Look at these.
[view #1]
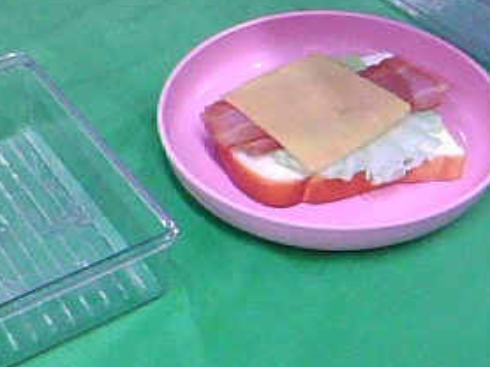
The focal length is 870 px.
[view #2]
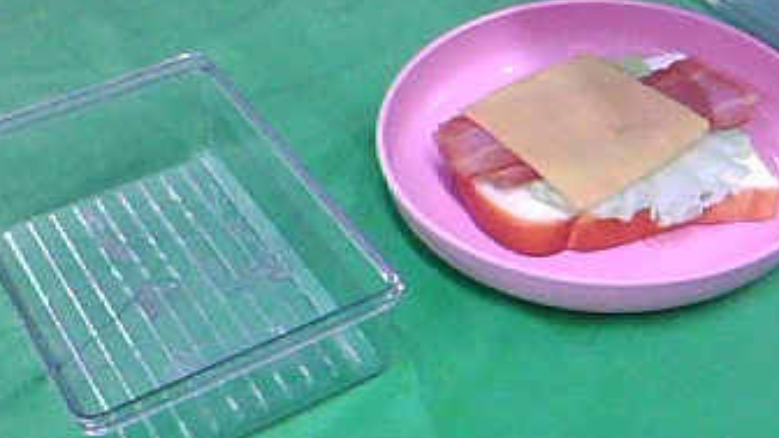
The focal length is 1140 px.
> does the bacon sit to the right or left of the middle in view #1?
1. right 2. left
1
